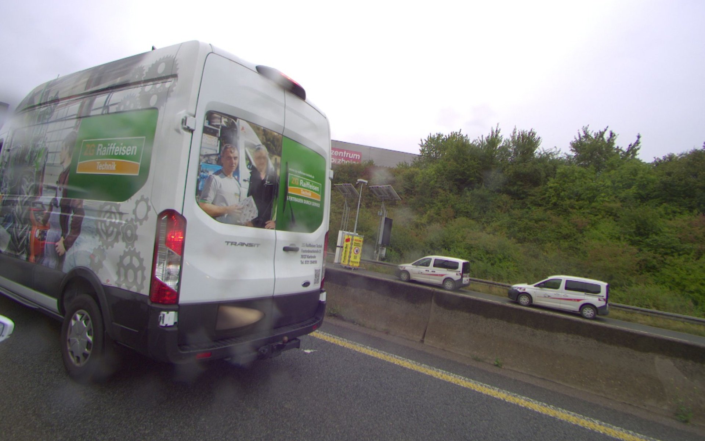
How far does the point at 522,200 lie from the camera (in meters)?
32.6

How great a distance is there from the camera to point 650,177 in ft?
88.5

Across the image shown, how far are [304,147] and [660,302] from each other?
23.5 meters

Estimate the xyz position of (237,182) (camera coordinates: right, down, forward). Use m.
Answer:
(-0.88, -0.35, 2.74)

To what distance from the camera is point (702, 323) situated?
56.3ft

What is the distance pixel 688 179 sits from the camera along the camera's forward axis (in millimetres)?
24755

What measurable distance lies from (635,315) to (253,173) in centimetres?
2247

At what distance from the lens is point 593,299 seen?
17.0m

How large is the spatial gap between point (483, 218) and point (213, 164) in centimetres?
3201

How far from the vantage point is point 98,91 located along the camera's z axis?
126 inches

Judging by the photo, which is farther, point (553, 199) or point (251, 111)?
point (553, 199)

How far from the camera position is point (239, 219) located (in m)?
2.75

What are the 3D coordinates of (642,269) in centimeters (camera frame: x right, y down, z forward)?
(1800, 236, 2267)

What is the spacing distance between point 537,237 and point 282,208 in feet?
97.6

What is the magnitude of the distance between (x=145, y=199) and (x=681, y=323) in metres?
23.5

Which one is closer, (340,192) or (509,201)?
(340,192)

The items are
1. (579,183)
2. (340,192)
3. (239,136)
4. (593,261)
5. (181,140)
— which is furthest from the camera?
(579,183)

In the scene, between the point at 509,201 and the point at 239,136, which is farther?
the point at 509,201

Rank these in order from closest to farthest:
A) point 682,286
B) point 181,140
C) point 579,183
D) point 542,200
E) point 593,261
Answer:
point 181,140 < point 682,286 < point 593,261 < point 579,183 < point 542,200

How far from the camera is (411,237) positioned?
31.1 m

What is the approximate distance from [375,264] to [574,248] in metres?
14.7

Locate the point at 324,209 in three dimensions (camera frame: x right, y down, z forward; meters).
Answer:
(-0.30, -0.21, 3.71)

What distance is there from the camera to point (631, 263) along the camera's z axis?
21627mm
